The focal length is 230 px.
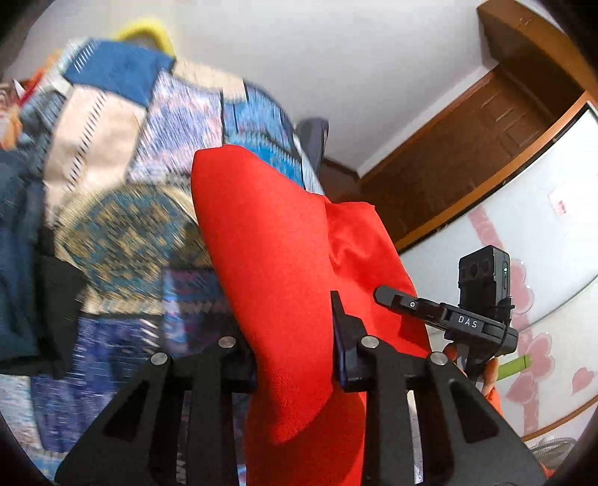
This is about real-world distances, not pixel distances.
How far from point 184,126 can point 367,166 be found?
2019 mm

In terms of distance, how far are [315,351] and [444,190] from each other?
1.91 metres

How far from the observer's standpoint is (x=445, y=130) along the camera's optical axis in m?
1.50

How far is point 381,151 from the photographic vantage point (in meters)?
1.97

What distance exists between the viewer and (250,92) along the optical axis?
488 mm

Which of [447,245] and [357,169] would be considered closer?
[447,245]

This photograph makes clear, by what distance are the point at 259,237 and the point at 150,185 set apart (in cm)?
23.6

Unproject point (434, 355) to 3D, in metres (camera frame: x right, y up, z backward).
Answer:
(0.050, -0.043, -0.068)

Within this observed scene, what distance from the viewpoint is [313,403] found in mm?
71

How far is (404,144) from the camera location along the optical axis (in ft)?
5.89

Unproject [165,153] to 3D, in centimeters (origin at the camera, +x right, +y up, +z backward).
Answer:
(-23.3, 15.3, -32.8)

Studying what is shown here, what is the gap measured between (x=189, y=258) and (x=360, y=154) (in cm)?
205.3

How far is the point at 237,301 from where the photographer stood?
0.09 meters

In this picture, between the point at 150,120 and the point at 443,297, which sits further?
the point at 443,297

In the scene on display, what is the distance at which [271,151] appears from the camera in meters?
0.44

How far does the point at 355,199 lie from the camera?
6.505ft

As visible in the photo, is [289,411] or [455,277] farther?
[455,277]
